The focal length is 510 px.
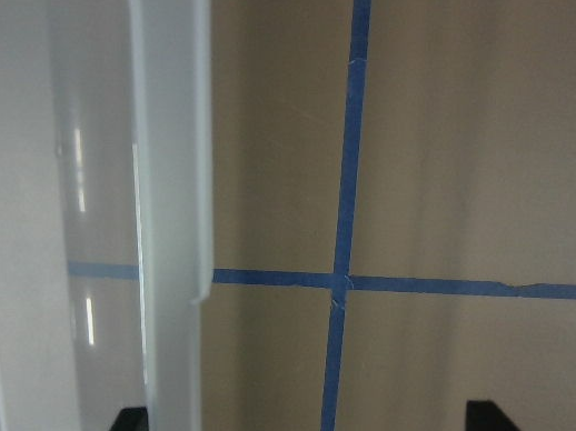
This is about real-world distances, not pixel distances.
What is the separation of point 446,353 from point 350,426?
84mm

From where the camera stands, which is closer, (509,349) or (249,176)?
(249,176)

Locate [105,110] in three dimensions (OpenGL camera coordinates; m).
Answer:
(-0.108, 0.062, -0.301)

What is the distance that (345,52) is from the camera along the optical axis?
0.972 feet

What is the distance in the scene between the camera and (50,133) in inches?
11.97

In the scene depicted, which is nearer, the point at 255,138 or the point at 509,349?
the point at 255,138

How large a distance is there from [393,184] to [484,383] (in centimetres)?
15.5

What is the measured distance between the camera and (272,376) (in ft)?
1.148

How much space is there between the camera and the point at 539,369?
35.1 centimetres

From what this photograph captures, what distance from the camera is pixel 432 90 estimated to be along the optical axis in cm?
30.2

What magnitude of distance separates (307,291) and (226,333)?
0.203ft

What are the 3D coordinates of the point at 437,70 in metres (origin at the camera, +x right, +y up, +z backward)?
(0.086, 0.083, -0.299)

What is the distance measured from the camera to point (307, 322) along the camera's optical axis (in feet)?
1.114

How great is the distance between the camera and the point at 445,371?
0.350 metres

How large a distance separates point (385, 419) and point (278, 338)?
9.8 centimetres

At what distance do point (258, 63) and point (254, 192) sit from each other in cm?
7.6

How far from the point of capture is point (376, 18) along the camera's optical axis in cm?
29.1

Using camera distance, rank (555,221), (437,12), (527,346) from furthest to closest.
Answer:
(527,346) > (555,221) > (437,12)

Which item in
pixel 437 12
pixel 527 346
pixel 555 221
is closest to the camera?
pixel 437 12

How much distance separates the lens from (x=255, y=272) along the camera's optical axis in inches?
12.99

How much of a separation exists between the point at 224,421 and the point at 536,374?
217mm

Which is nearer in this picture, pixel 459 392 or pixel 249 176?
pixel 249 176

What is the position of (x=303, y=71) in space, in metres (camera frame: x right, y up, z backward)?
(0.009, 0.083, -0.298)
